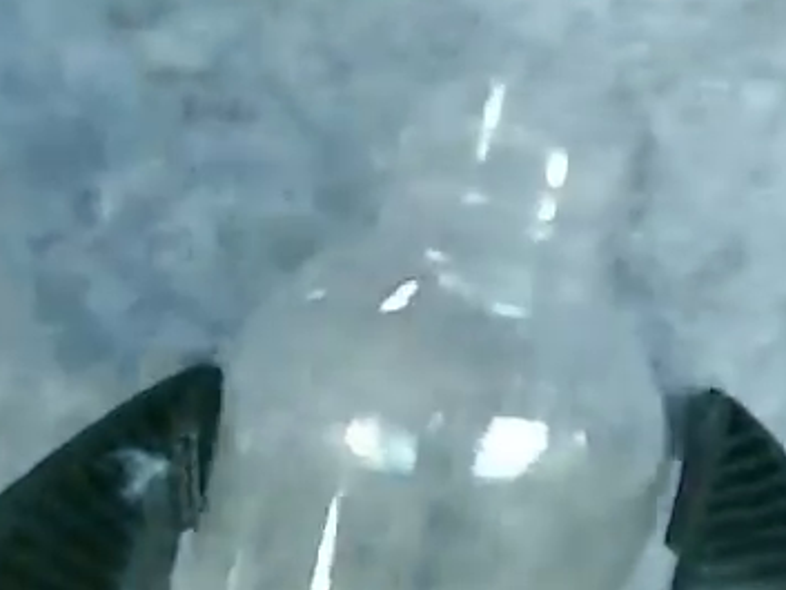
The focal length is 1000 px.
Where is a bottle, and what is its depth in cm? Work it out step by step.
Position in the image: (424, 388)
Opposite edges: (229, 378), (667, 469)
Apparent size = √((667 - 229)² + (469 - 378)²) = 447 px
Real size ≈ 5.2 cm
Distance from the camera = focal length · real size / apparent size = 1000 · 5.2 / 447 = 11.6 cm
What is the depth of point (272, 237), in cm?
11.3
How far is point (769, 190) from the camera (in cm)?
10.8
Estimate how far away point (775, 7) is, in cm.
10.1
